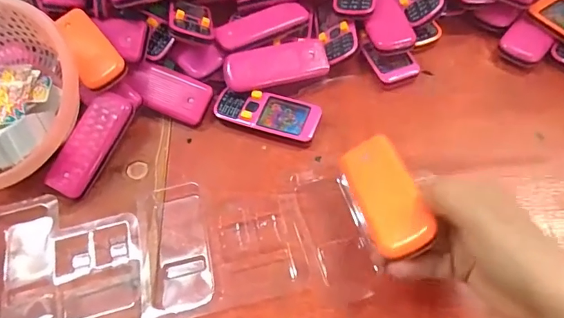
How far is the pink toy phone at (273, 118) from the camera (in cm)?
43.4
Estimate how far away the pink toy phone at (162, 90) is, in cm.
44.1
